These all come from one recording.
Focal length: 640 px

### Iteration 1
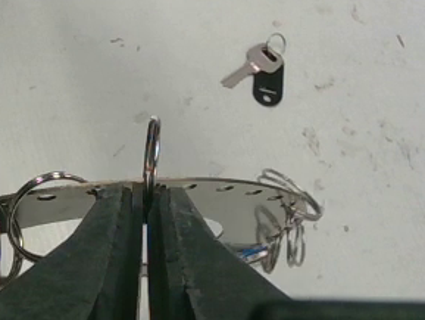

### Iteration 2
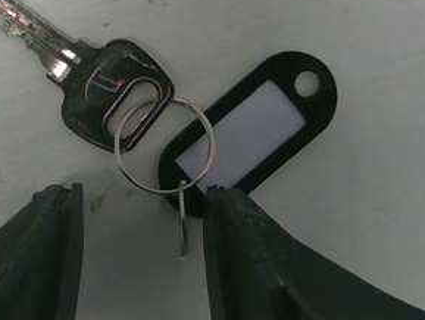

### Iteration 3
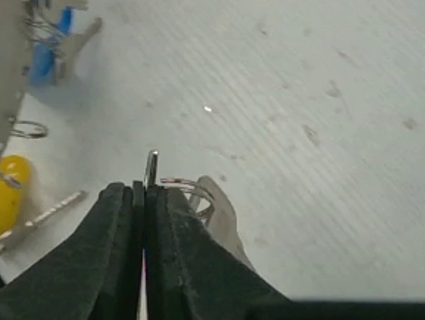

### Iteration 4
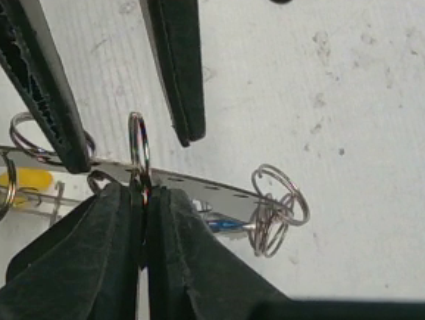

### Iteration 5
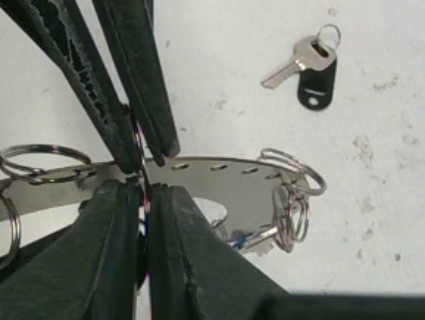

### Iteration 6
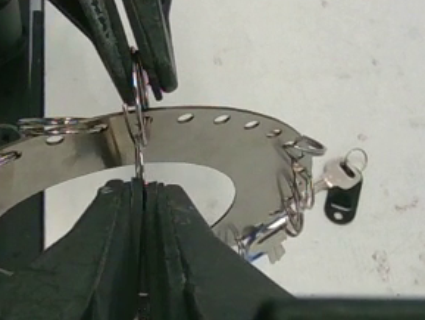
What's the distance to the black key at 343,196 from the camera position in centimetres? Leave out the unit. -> 46.8
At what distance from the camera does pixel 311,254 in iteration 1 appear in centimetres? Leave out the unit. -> 41.8
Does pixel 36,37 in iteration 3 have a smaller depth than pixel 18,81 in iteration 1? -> Yep.
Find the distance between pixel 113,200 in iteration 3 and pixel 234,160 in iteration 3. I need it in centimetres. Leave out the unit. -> 17.9
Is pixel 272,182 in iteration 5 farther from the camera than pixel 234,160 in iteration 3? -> Nope.
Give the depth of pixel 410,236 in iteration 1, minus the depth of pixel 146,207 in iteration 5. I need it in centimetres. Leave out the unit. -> 30.6
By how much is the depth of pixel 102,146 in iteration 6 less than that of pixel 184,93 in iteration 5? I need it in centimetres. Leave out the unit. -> 23.5
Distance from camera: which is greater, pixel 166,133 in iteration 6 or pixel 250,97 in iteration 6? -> pixel 250,97 in iteration 6
